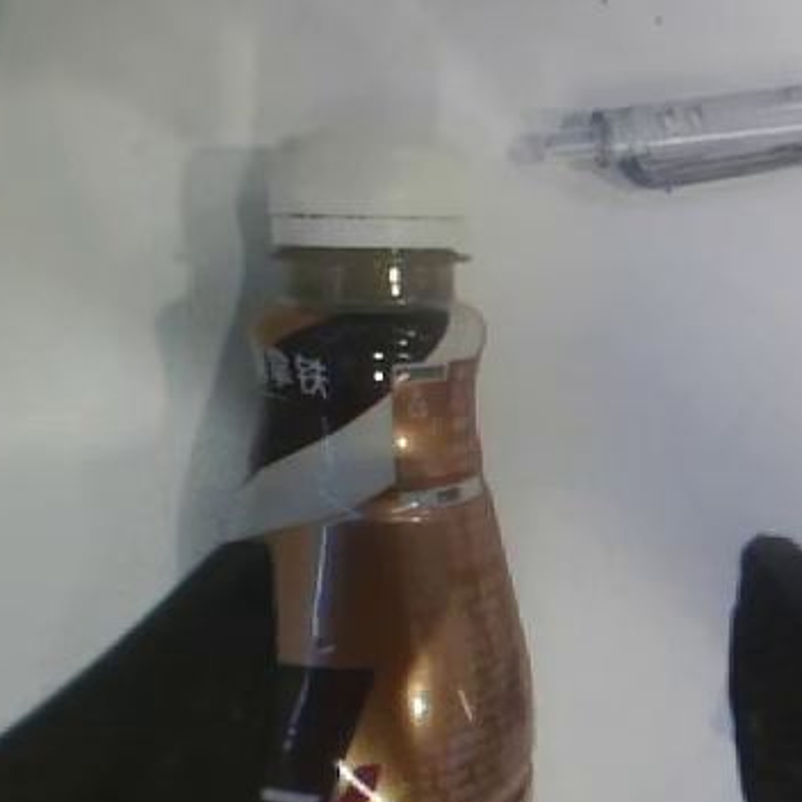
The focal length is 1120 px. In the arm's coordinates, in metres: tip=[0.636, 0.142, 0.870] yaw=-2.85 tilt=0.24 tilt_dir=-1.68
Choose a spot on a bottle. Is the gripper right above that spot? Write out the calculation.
Bottle: at (399, 762)
Going straight down, the gripper lands at: (467, 477)
Error right in the picture: about -0.010 m
Error up in the picture: about -0.038 m
Picture right, in the arm's axes = (cos(yaw), sin(yaw)) = (cos(-2.85), sin(-2.85)) = (-0.958, -0.287)
Picture up, in the arm's axes = (-sin(yaw), cos(yaw)) = (0.287, -0.958)
Move = error right * picture right + error up * picture up = -0.010 * (-0.958, -0.287) + (-0.038) * (0.287, -0.958) = (-0.001, 0.039) m
New position = tip + move = (0.636, 0.142) + (-0.001, 0.039) = (0.635, 0.181) m
Length of the move = sqrt((-0.001)^2 + 0.039^2) = 0.039 m
Lined up (within 0.02 m)? 0.039 >= 0.02, so no
